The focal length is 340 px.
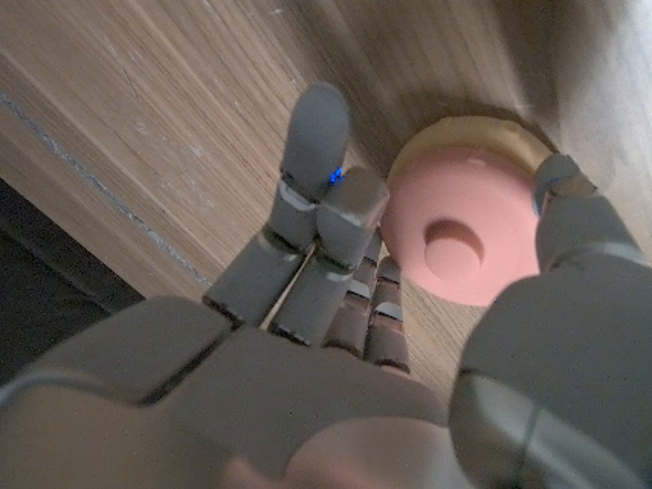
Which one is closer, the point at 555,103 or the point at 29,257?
the point at 555,103

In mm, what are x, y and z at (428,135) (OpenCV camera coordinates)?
(47, -45, 151)

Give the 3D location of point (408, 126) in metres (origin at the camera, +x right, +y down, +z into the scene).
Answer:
(0.042, -0.054, 0.170)

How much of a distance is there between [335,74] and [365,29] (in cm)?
2.6

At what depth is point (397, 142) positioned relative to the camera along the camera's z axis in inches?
7.05

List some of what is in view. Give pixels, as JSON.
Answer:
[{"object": "cream-coloured ring", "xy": [507, 129]}, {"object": "pink ring", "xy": [463, 236]}]

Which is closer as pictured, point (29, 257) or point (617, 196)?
point (617, 196)

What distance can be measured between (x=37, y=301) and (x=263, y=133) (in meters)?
0.523

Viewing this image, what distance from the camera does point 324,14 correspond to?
0.160 m

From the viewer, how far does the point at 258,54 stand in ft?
0.631

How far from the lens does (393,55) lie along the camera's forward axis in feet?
0.505

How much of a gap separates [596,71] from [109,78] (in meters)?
0.302

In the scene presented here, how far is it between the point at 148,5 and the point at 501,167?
8.17 inches

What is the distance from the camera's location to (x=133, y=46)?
0.791 ft

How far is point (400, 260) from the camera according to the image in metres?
0.162

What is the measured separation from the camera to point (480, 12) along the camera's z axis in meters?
0.126

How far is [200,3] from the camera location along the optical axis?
0.634 ft

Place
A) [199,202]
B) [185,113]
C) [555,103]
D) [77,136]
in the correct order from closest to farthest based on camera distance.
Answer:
1. [555,103]
2. [185,113]
3. [199,202]
4. [77,136]
